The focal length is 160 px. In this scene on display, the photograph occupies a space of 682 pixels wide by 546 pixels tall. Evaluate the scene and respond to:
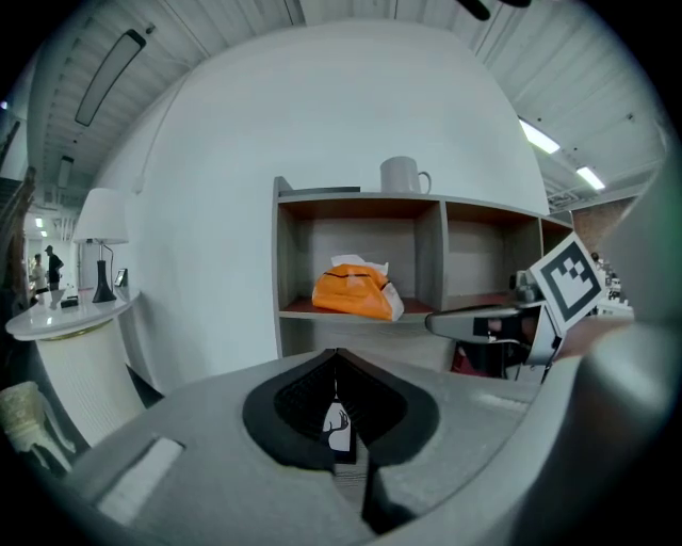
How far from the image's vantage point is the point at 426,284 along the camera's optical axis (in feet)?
1.069

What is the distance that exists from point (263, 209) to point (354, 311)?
1.212ft

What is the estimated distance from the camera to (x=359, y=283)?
269 mm

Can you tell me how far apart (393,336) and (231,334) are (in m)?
0.493

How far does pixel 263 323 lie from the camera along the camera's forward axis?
1.403ft

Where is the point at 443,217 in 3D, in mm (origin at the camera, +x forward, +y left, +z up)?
(252, -188, 99)

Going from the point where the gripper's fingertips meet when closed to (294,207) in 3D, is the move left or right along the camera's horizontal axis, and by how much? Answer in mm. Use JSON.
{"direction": "left", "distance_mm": 98}

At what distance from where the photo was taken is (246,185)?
0.413 metres

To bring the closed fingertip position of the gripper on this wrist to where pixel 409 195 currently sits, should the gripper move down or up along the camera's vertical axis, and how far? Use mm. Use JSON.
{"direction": "up", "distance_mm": 187}

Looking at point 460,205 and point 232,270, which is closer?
point 460,205

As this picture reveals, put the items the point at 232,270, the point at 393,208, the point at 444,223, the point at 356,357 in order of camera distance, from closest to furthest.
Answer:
the point at 356,357 < the point at 444,223 < the point at 393,208 < the point at 232,270

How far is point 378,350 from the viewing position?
40.3cm

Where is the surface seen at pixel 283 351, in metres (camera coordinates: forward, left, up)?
(0.296, 0.111, -0.161)

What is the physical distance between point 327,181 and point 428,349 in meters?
0.537

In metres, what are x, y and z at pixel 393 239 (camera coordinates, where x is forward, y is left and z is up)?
(0.390, -0.138, 0.082)

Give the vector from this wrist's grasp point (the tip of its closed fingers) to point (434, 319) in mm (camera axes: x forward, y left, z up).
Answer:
(52, -99, 0)

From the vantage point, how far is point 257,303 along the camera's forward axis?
426 mm

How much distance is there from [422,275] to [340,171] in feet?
1.111

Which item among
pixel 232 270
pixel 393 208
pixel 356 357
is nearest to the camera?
pixel 356 357

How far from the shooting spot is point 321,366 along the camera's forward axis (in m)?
0.088

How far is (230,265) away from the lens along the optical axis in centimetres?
42.9

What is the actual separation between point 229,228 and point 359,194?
0.401 meters

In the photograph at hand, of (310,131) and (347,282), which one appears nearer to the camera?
(347,282)

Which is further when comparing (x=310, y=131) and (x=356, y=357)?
(x=310, y=131)

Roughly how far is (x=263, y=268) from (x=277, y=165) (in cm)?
30.1

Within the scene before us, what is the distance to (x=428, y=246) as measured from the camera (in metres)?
0.311

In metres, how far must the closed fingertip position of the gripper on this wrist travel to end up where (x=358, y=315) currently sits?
0.158
